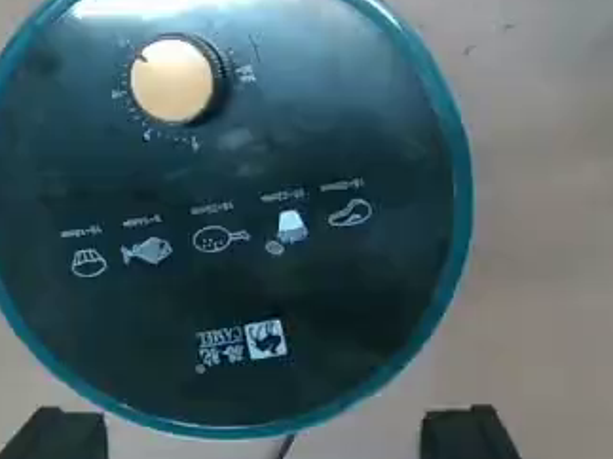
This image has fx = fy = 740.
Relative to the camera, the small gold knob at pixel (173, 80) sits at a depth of 271 millimeters.
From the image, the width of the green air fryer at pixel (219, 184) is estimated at 209 millimeters.
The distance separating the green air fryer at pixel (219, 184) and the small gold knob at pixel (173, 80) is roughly 48 millimeters.
